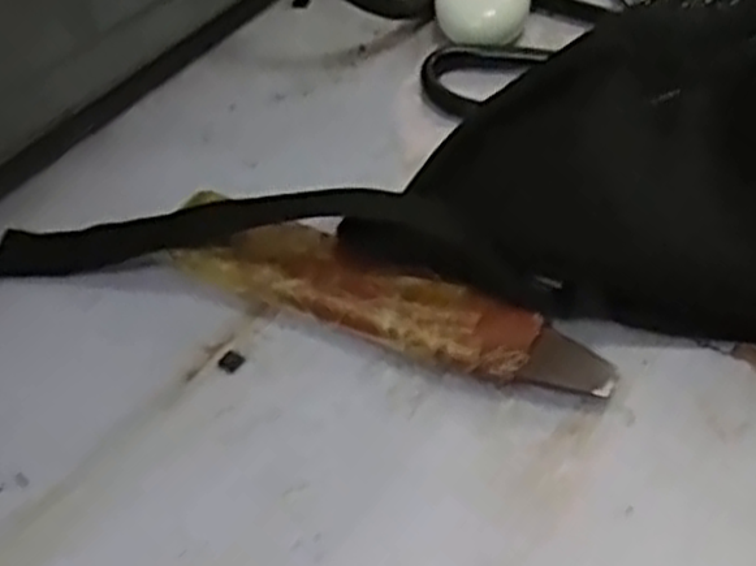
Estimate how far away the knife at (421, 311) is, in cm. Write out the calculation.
Opposite edges: (208, 246), (610, 394)
Actual span across the view: about 16.1 cm
Apparent span = sqrt((610 - 208)^2 + (394 - 246)^2) = 428 px
Focal length: about 960 px
Depth = focal length * actual span / apparent span = 960 * 16.1 / 428 = 36.1 cm
